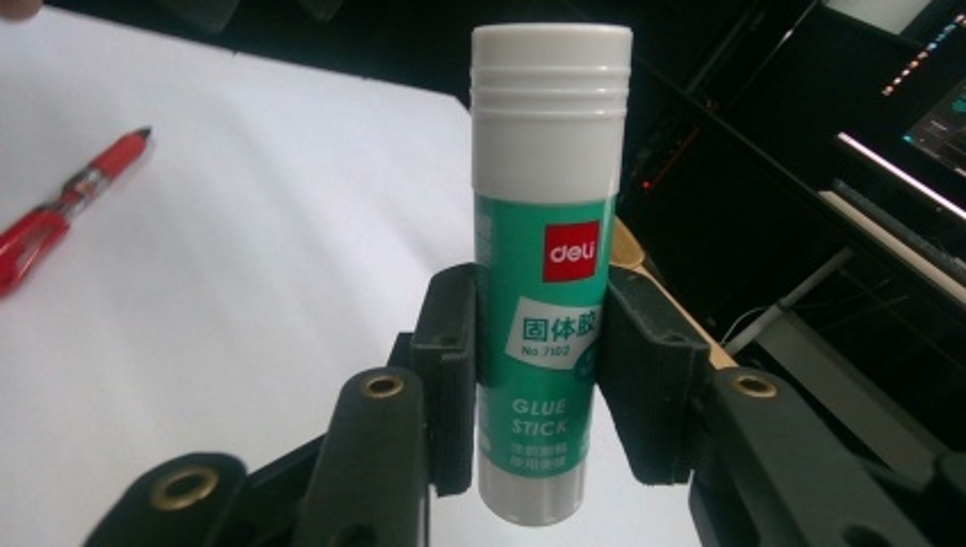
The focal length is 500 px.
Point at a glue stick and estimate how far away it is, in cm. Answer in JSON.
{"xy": [552, 69], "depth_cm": 7.0}
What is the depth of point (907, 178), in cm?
126.9
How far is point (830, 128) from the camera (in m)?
1.617
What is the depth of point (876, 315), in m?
1.639
